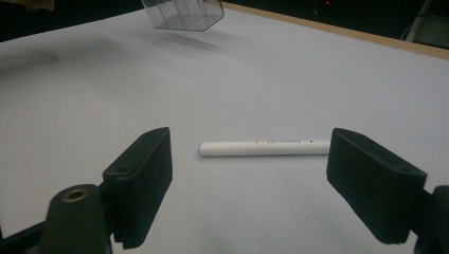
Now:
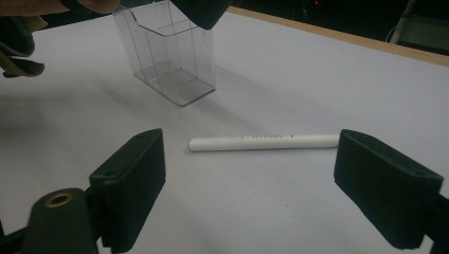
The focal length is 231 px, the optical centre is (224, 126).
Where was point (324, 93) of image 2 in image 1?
[338, 96]
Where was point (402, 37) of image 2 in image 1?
[419, 36]
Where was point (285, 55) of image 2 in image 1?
[297, 56]
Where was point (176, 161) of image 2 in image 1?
[186, 165]
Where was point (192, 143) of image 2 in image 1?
[202, 147]
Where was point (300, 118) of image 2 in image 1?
[313, 121]
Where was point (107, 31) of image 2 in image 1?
[118, 32]
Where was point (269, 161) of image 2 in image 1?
[282, 167]
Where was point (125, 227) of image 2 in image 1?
on the gripper
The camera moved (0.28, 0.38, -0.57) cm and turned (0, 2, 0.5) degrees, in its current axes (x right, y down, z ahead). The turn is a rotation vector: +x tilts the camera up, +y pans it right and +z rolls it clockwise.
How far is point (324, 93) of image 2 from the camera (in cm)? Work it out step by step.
In image 1: (338, 96)
Lens distortion: small
Without the rotation = (338, 96) rotated by (0, -2, -0.5) degrees = (328, 96)
Parallax in x = 328 - 324 = 4 px, too small to triangulate
Depth ~ 29.4 cm
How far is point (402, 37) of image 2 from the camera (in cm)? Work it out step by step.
In image 1: (419, 36)
Lens distortion: small
Without the rotation = (419, 36) rotated by (0, -2, -0.5) degrees = (405, 37)
Parallax in x = 405 - 402 = 3 px, too small to triangulate
Depth ~ 141.5 cm
